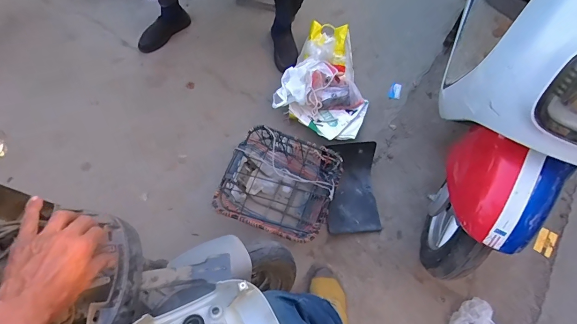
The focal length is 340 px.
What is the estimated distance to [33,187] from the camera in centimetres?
111.3

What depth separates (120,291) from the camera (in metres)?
0.51

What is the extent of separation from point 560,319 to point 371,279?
1.868 feet

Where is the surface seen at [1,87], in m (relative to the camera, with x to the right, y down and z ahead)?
(-1.063, -0.275, 1.263)

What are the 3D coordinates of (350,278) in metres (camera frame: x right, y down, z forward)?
(0.188, 0.356, 1.041)

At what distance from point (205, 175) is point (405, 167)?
69.2cm

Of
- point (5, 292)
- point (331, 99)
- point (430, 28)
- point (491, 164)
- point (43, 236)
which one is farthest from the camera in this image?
point (430, 28)

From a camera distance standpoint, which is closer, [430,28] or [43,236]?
[43,236]

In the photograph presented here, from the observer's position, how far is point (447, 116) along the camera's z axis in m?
0.92

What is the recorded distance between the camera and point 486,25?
2.985ft

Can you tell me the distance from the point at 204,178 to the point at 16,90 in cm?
79.5

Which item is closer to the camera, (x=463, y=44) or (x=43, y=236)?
(x=43, y=236)

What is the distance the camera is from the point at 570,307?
1027 mm

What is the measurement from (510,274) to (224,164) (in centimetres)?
97.4

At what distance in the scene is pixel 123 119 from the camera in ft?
4.01

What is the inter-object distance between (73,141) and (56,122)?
0.356ft

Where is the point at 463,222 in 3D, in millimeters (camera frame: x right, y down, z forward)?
(375, 130, 731)

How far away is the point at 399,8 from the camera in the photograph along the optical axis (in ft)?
5.24

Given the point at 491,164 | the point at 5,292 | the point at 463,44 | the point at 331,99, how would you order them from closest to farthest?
the point at 5,292, the point at 491,164, the point at 463,44, the point at 331,99

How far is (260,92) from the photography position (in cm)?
126.3

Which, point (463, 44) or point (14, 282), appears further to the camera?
point (463, 44)

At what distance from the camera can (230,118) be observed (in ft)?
3.98

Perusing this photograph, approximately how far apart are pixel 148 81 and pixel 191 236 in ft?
1.97
